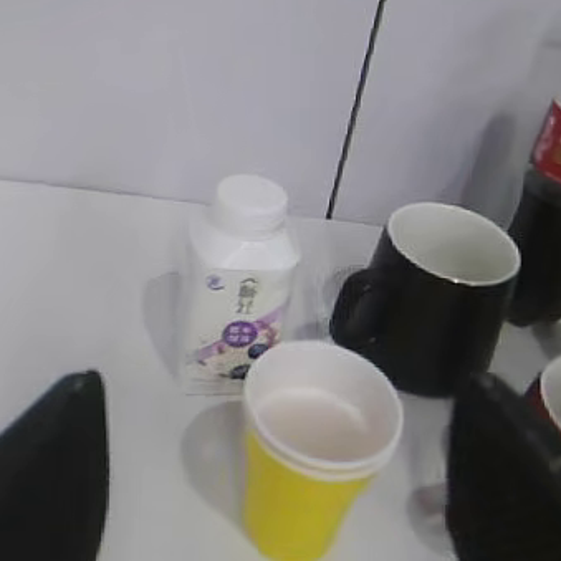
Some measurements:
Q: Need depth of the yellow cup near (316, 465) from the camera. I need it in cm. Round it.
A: Depth: 34 centimetres.
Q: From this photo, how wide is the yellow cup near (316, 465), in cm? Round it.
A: Looks like 6 centimetres.
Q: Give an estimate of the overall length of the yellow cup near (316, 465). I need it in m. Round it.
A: Somewhere around 0.10 metres.
